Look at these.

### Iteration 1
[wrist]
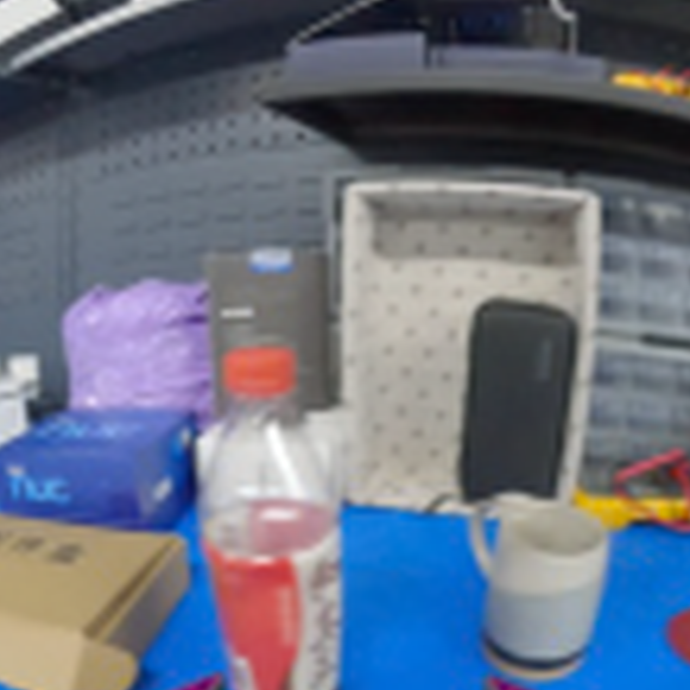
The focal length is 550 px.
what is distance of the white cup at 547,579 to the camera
Approximately 29.9 cm
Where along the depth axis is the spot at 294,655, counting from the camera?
Approximately 22.9 cm
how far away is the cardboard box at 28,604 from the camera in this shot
Approximately 29.6 cm
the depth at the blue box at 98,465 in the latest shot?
Approximately 47.6 cm

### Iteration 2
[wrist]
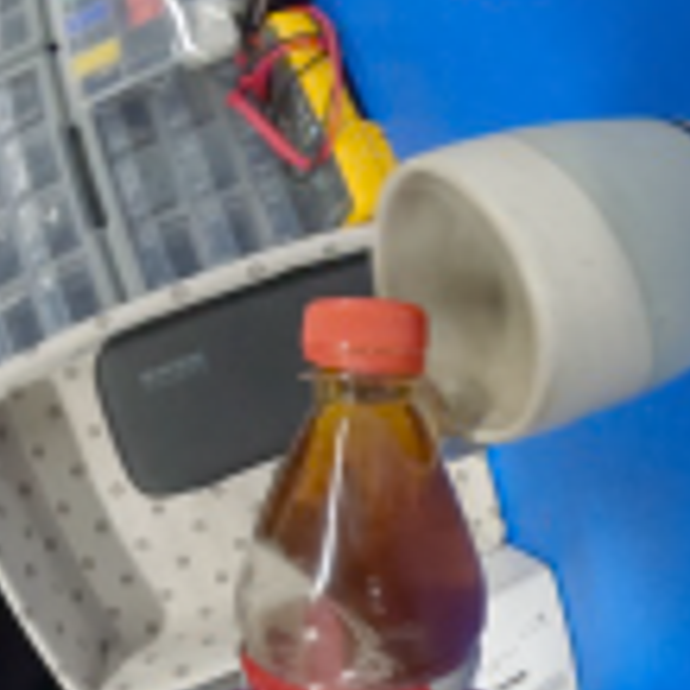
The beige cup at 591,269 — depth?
Approximately 10.2 cm
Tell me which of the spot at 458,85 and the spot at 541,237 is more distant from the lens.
The spot at 458,85
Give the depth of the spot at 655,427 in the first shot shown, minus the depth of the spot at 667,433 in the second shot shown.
38.4 cm
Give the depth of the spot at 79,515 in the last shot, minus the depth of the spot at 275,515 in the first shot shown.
15.2 cm
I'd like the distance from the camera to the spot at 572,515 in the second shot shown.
Approximately 29.0 cm
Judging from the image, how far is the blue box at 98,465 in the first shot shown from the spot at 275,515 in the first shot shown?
Approximately 33.2 cm
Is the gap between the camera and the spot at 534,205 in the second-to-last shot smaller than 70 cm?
Yes
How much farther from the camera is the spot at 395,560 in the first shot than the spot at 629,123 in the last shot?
34.7 cm
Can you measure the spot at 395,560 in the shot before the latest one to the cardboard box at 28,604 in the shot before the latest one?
Approximately 32.3 cm
